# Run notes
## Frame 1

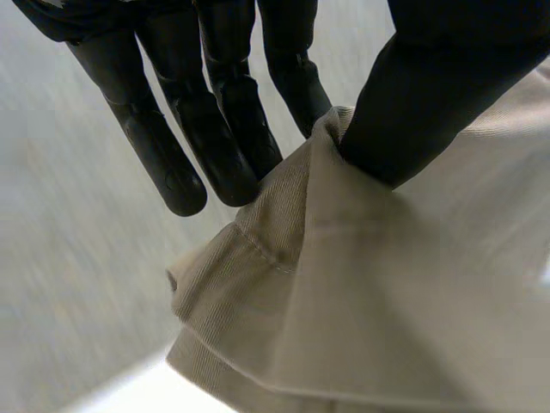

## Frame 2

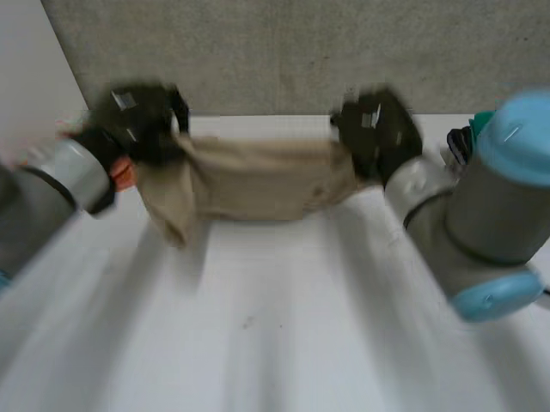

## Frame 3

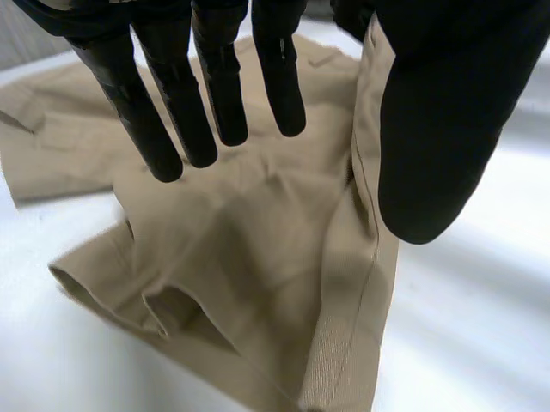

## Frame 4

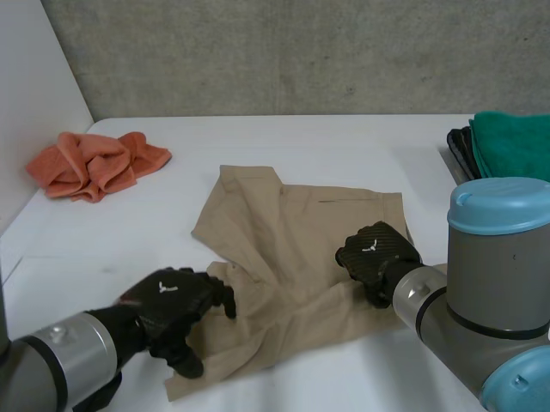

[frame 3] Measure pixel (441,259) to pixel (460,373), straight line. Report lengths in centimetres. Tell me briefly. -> It's about 8.8 cm.
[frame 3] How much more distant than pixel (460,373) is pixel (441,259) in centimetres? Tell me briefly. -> Around 5.7 cm deeper.
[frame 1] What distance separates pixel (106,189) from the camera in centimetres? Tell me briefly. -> Roughly 57.7 cm from the viewpoint.
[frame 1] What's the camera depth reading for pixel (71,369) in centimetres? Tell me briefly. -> 55.1 cm.
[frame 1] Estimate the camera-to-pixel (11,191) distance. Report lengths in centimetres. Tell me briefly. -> About 51.8 cm.
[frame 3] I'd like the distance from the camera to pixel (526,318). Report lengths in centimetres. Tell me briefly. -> I'd estimate 23.7 cm.
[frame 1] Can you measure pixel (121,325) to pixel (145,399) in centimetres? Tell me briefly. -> Close to 14.4 cm.
